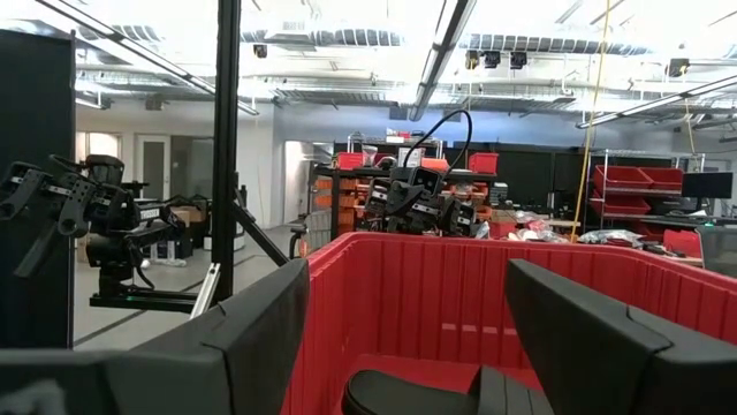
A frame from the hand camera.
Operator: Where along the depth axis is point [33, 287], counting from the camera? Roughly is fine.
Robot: about 1.73 m
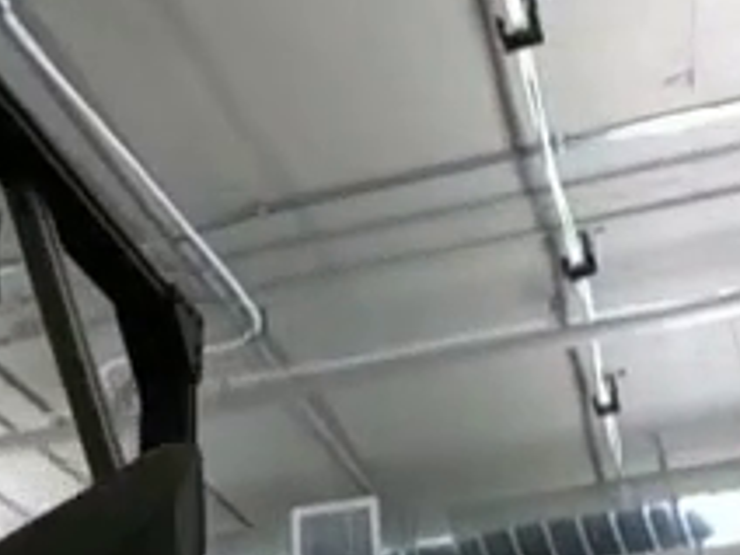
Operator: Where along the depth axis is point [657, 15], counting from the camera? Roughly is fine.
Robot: about 2.36 m
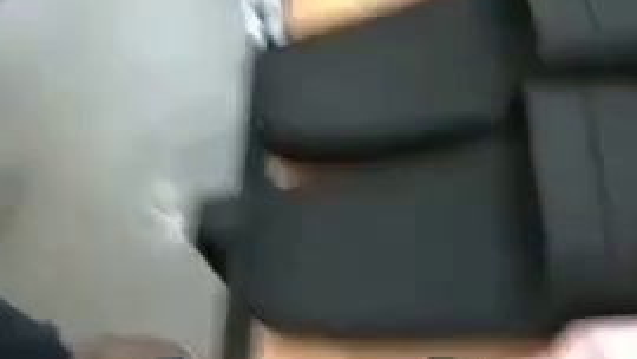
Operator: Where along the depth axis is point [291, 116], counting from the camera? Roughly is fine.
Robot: about 0.37 m
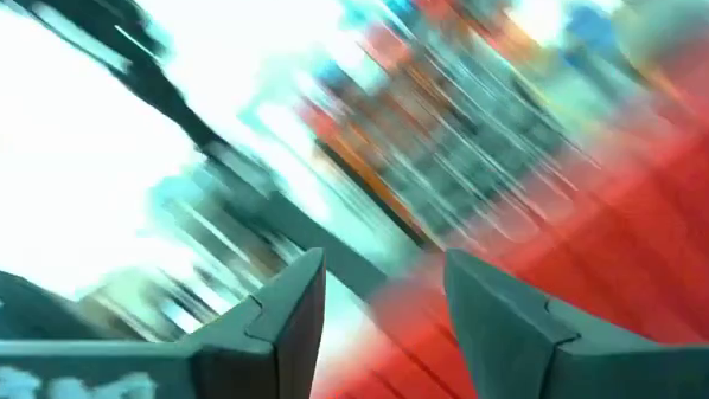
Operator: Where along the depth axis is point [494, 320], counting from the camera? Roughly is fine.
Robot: about 0.08 m
